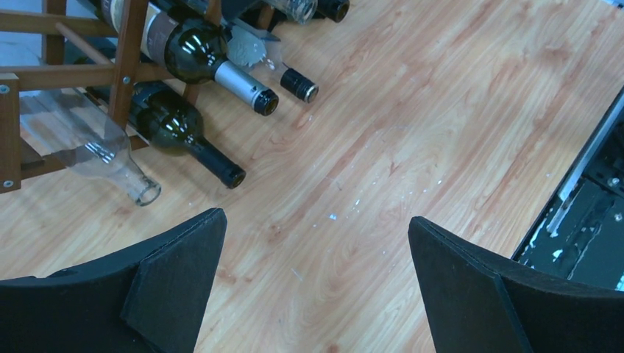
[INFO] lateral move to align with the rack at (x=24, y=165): 29.1 centimeters left.
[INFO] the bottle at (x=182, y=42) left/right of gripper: Left.
